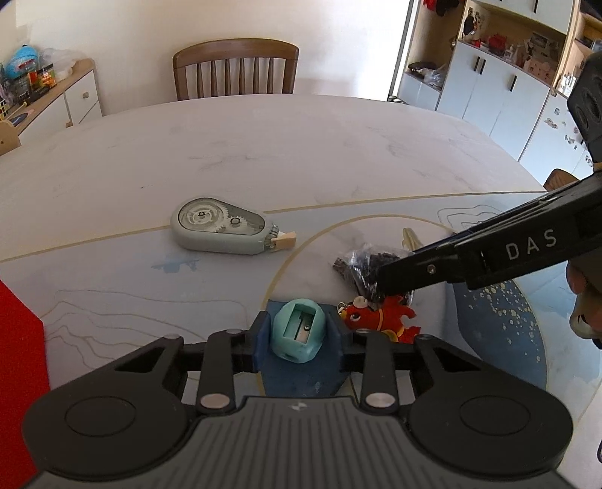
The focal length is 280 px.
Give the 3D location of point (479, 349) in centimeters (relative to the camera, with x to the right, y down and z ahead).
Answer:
(13.3, 7.3, 16.6)

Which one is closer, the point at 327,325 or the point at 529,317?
the point at 327,325

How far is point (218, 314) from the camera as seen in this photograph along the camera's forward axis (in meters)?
0.17

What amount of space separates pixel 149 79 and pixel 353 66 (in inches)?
32.87

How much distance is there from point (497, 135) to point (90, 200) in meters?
2.35

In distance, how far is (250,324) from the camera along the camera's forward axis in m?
0.17

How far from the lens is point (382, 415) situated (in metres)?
0.06

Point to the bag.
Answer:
(361, 263)

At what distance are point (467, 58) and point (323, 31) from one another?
5.316 feet

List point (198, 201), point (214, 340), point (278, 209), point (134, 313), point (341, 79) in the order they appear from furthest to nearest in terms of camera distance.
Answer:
point (341, 79), point (278, 209), point (198, 201), point (134, 313), point (214, 340)

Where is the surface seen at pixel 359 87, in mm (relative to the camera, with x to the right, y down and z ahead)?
(277, -741, 1101)

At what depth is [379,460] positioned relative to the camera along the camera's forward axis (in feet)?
0.14

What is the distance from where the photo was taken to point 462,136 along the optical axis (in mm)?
428

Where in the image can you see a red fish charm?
[380,316]

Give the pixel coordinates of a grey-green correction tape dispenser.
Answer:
(222,226)

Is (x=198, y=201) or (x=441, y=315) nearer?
(x=441, y=315)

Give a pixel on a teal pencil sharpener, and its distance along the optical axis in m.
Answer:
(299, 329), 0.142 m

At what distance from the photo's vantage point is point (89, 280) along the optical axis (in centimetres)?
16.9

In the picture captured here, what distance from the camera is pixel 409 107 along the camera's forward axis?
1.565 feet

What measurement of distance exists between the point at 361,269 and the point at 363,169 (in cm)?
16.2

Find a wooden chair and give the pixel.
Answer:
[236, 49]

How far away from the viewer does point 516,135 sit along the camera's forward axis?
1.44m
